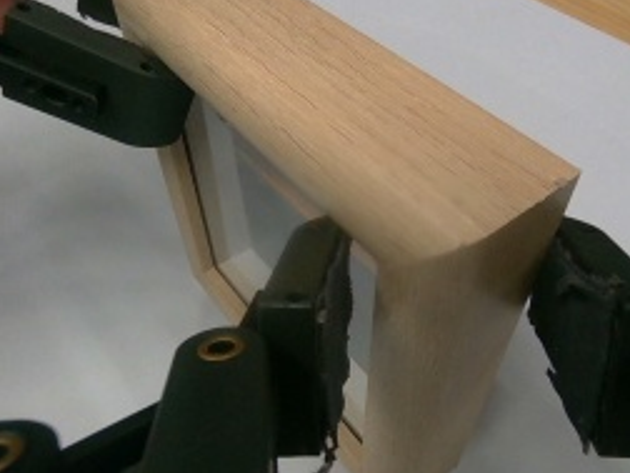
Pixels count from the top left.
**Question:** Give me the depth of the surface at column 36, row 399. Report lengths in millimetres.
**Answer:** approximately 213 millimeters

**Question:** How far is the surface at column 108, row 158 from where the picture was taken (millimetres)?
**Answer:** approximately 291 millimeters

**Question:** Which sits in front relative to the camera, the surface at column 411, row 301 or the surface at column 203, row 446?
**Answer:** the surface at column 203, row 446

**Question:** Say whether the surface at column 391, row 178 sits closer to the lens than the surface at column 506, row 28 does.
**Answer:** yes

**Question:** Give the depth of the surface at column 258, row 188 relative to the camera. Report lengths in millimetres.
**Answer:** approximately 144 millimeters

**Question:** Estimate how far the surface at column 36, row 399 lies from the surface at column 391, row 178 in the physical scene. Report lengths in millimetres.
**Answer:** approximately 189 millimeters

